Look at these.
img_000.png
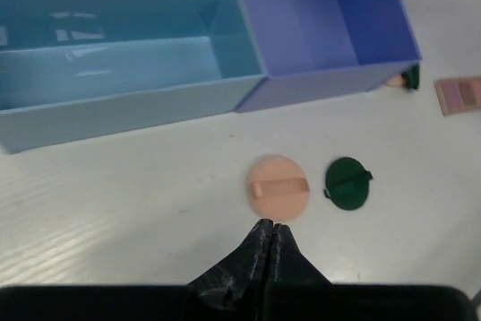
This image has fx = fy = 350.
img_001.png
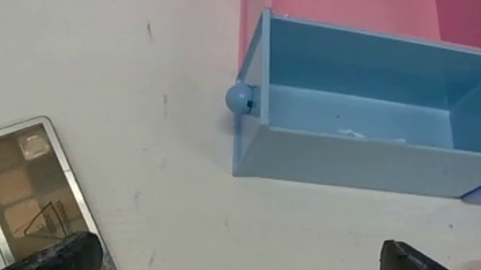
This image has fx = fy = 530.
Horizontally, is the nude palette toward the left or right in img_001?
left
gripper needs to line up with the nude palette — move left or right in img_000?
right
